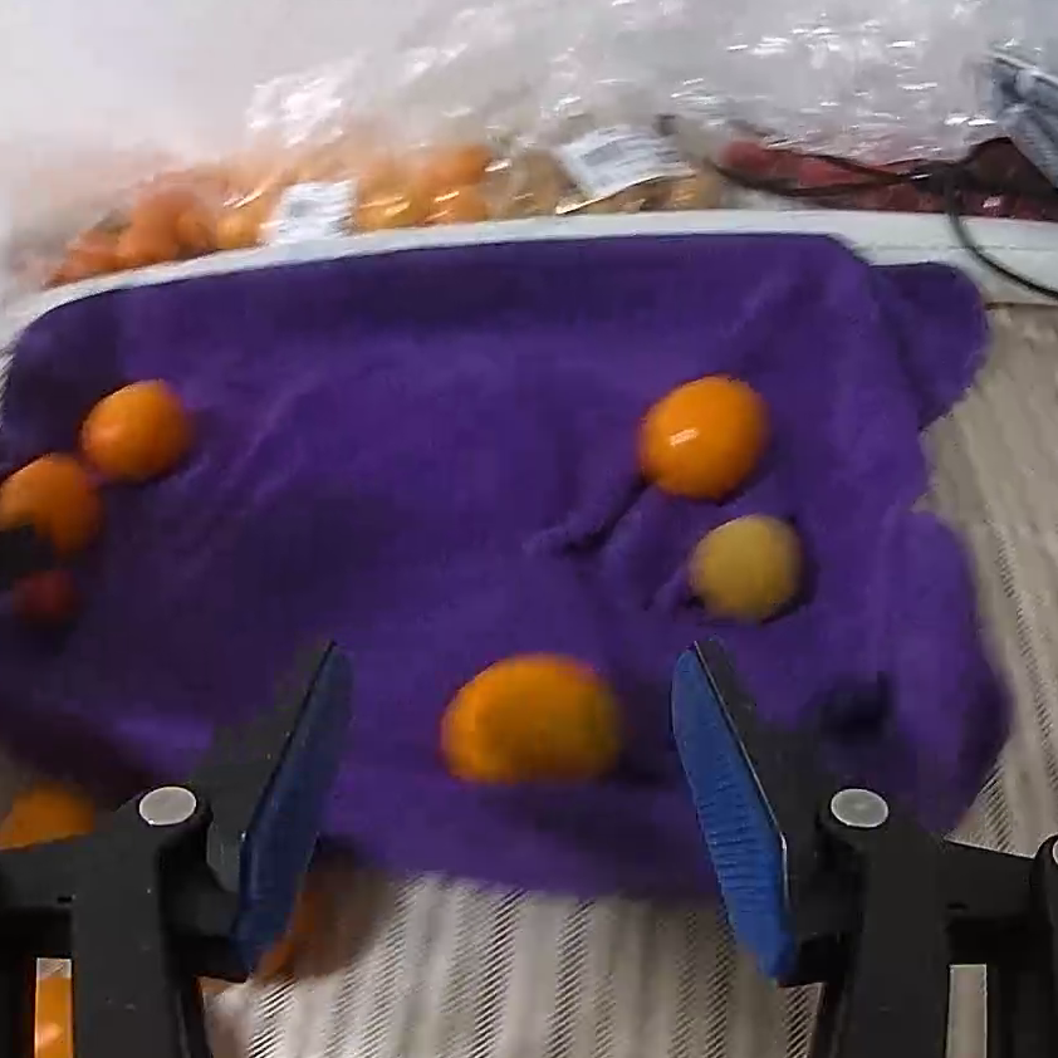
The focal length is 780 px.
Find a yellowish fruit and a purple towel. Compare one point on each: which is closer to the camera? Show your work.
Yellowish fruit: at (749, 561), depth ≈ 17.3 cm
Purple towel: at (407, 475), depth ≈ 24.7 cm
Comparison: 17.3 < 24.7
Closer: yellowish fruit
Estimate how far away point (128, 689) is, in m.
0.20
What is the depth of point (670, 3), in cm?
32.9
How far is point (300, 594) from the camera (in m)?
0.22
